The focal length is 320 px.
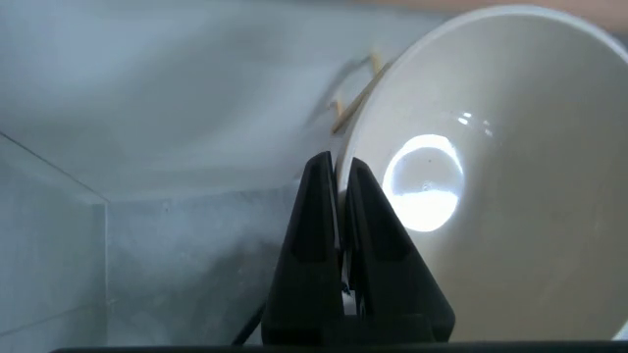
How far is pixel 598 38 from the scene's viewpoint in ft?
0.383

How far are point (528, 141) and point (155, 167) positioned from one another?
47.7cm

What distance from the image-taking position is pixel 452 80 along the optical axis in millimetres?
146

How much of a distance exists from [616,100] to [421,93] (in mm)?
79

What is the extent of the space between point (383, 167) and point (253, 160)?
1.337 ft

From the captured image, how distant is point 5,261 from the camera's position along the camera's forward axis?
1.238ft

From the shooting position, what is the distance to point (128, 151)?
40.6cm

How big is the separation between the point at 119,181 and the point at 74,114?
27.4cm

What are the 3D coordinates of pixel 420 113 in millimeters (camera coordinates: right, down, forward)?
(52, -32, 156)

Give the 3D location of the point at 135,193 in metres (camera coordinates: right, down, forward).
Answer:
(-0.350, 0.030, 0.627)

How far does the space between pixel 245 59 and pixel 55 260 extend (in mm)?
495

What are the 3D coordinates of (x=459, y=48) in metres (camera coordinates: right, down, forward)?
(0.059, -0.053, 0.129)

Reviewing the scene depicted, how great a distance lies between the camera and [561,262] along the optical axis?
0.511 feet

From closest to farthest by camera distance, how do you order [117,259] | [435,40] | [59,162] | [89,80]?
[435,40] → [89,80] → [59,162] → [117,259]

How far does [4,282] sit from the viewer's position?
14.78 inches

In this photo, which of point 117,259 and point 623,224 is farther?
point 117,259

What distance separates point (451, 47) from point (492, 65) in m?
0.026

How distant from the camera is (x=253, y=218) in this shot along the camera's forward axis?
87.9cm

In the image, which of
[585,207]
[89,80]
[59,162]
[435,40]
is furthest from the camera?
[59,162]

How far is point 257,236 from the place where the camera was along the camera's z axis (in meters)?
0.872

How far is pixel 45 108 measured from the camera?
0.891ft

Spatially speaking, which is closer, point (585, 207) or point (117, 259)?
point (585, 207)
